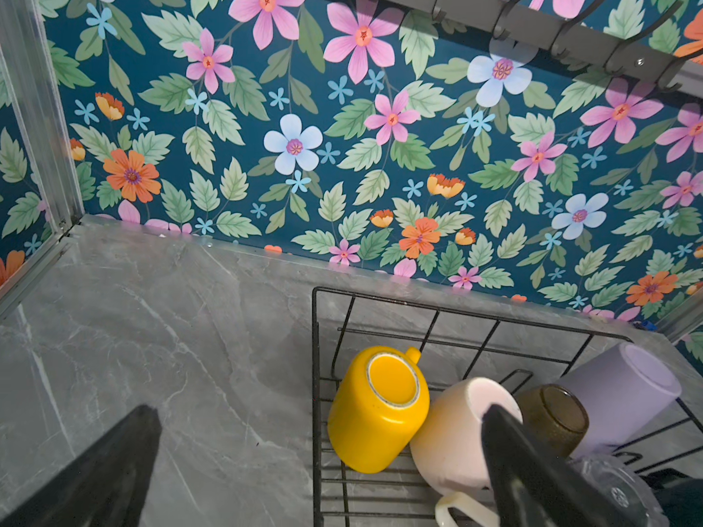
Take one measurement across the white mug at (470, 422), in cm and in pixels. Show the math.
Real span ≈ 11.9 cm
Endpoints: (436, 490), (492, 380)
Apparent span = √((492 - 436)² + (490 - 380)²) = 123 px
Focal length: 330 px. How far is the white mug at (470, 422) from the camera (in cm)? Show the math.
Distance from the camera = focal length × real span / apparent span = 330 × 11.9 / 123 = 31.9 cm
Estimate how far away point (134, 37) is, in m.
0.422
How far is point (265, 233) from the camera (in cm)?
59.2
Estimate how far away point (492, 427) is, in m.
0.091
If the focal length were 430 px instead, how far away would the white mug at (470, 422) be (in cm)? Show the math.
Distance from the camera = focal length × real span / apparent span = 430 × 11.9 / 123 = 41.6 cm
